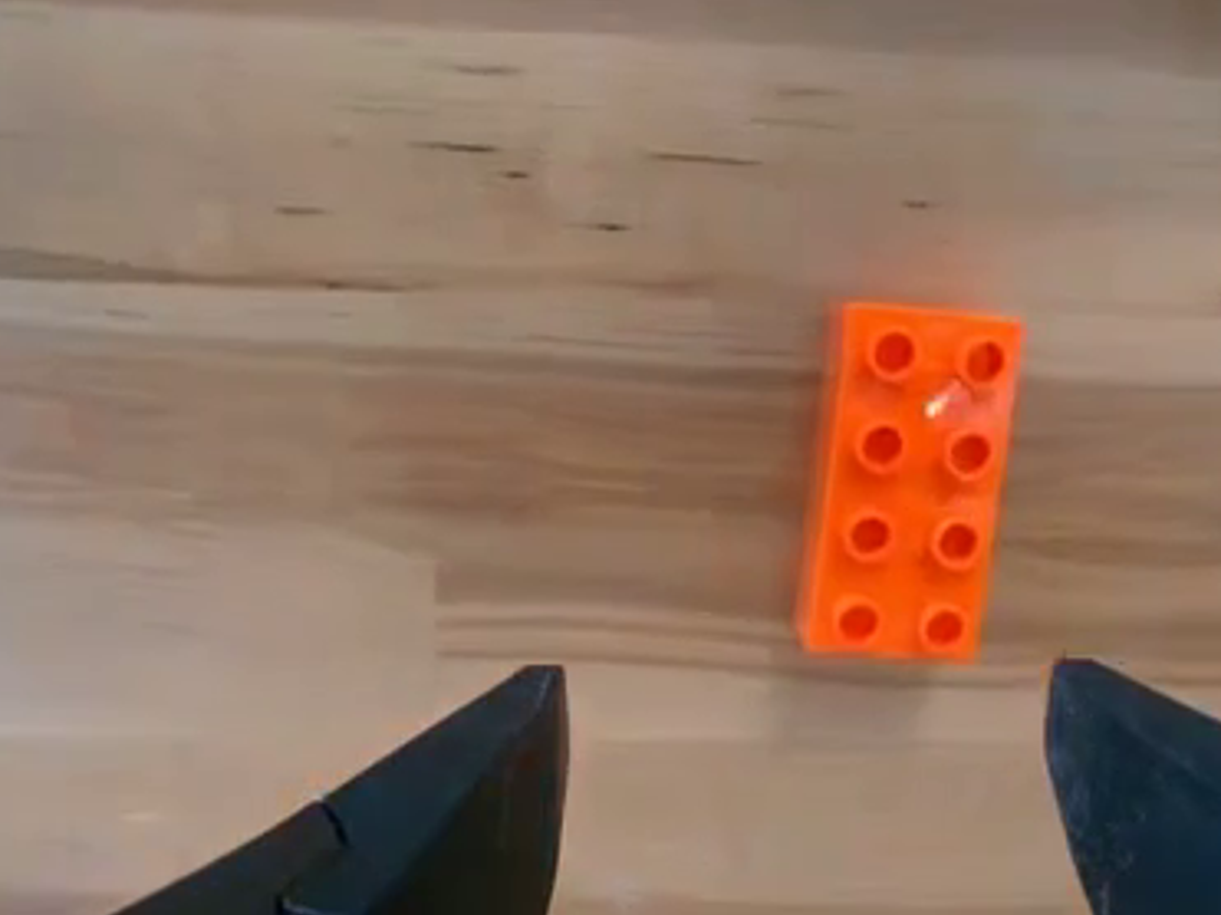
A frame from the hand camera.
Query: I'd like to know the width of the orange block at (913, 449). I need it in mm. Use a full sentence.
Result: Width-wise, the orange block at (913, 449) comes in at 33 mm.
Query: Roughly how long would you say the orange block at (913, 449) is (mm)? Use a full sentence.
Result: The longest side of the orange block at (913, 449) is approximately 62 mm.
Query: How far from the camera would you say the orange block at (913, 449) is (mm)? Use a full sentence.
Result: The distance from the camera to the orange block at (913, 449) is 188 mm.
